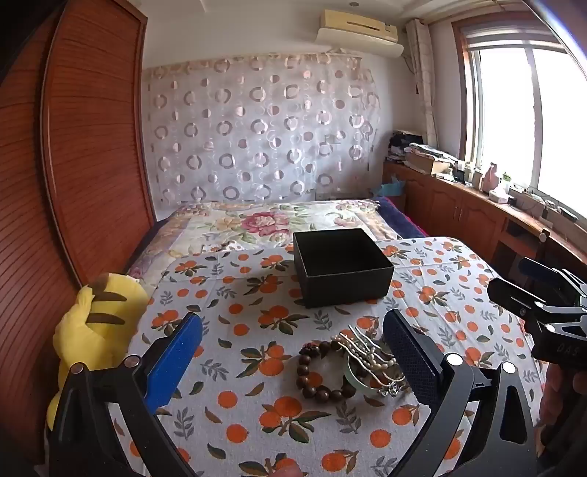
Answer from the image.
Input: How far does the floral cover near column 264, row 224 sit from the orange-print tablecloth near column 256, row 403?
Output: 1.10 metres
Input: Give me the range from the camera to the open black box near column 341, row 266.
Output: 0.40 metres
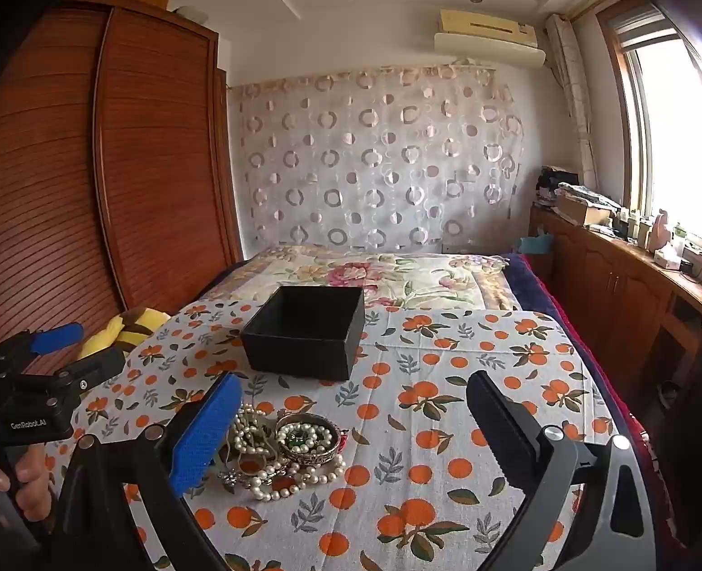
Input: How far does point column 582, row 244 sit from the round ornate metal dish near column 308, row 437?
Output: 1.74 metres
Input: Give me the range from the camera to point column 505, row 462.
Output: 0.06 metres
